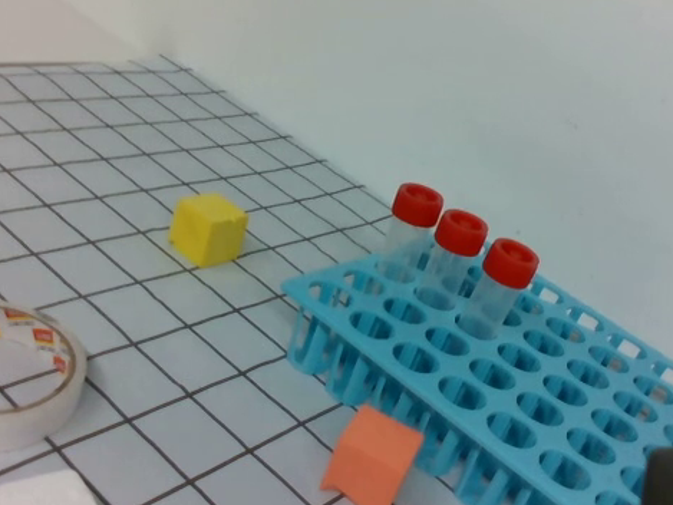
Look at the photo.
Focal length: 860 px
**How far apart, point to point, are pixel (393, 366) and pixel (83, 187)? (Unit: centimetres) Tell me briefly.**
The estimated distance from pixel (83, 187) to pixel (393, 366) is 27.7 cm.

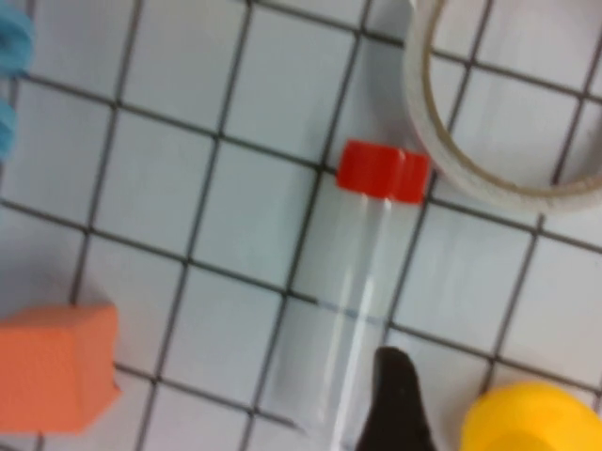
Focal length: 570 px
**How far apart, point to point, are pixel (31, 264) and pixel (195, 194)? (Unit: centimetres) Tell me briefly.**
The estimated distance from pixel (195, 194) to pixel (31, 264) is 7.0 cm.

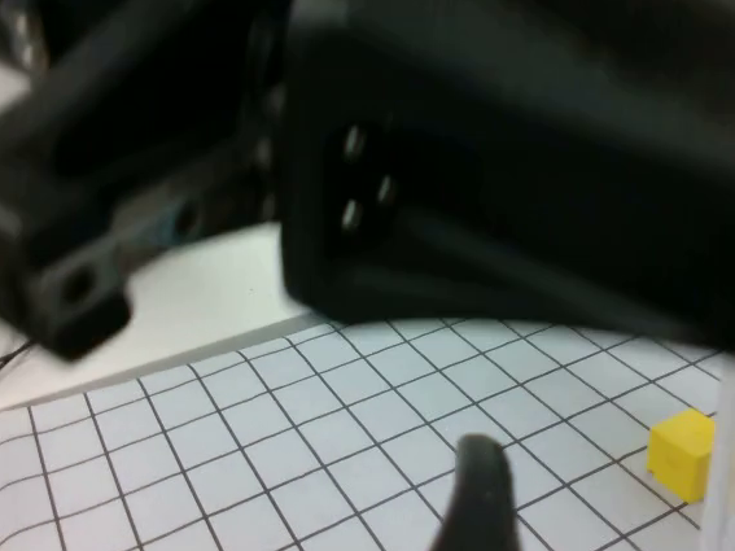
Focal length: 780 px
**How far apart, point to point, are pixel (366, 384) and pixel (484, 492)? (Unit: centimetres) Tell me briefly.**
The estimated distance from pixel (484, 492) to pixel (366, 384) is 48.4 cm.

